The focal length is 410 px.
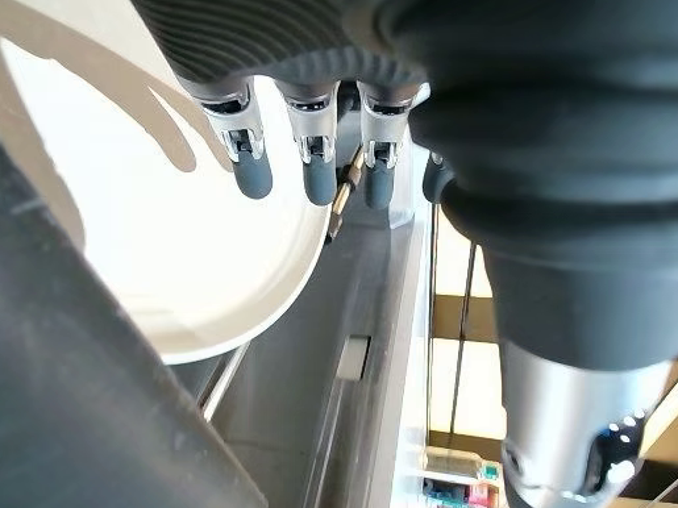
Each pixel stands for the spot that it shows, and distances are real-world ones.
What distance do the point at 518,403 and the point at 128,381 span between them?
7.2 cm

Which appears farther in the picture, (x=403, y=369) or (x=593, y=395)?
(x=403, y=369)

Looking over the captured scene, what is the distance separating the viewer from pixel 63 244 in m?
0.064

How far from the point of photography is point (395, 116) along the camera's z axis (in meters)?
0.148

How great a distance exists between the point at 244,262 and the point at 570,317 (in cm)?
18.0

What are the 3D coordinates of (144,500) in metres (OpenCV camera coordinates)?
(-0.041, 0.051, 0.084)

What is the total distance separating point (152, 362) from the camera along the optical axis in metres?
0.083

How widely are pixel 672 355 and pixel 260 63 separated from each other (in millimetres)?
92

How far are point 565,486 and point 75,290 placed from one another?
3.58 inches

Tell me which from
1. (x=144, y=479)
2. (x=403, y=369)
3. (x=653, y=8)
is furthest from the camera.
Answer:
(x=403, y=369)

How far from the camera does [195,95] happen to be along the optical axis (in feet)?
0.378

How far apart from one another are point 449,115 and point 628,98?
0.020 m

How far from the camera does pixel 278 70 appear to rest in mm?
94

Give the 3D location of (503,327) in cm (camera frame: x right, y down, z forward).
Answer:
(2.8, 1.3, 6.9)

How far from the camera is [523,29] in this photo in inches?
1.82

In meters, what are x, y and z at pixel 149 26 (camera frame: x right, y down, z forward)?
(-0.038, -0.045, 0.089)

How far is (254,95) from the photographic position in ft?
0.441

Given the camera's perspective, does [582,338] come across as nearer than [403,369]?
Yes

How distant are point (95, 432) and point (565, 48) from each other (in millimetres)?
89

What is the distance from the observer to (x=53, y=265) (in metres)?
0.062

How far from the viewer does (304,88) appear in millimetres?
130

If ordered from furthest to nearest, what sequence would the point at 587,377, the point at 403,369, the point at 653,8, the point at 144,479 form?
the point at 403,369
the point at 144,479
the point at 587,377
the point at 653,8

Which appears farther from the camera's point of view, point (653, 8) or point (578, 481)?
point (578, 481)
